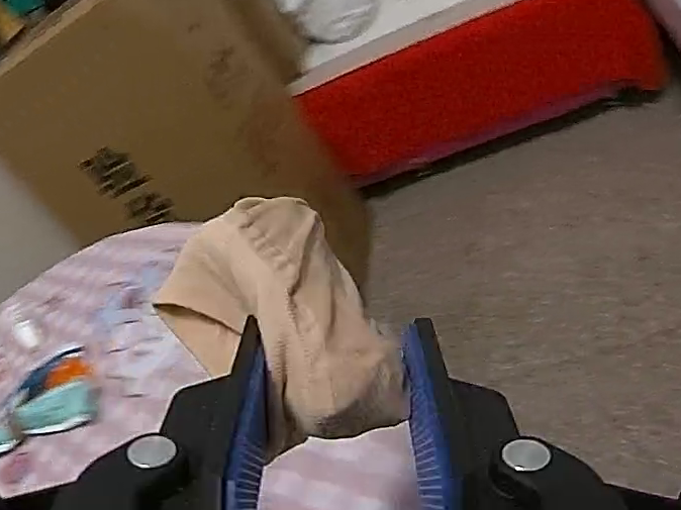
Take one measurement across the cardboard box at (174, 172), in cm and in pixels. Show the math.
True size: about 51.9 cm
Endpoints: (83, 239), (285, 92)
Apparent size = sqrt((285 - 83)^2 + (239 - 92)^2) = 250 px
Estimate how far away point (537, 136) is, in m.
1.440
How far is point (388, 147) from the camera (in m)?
1.447
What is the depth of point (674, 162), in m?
1.161
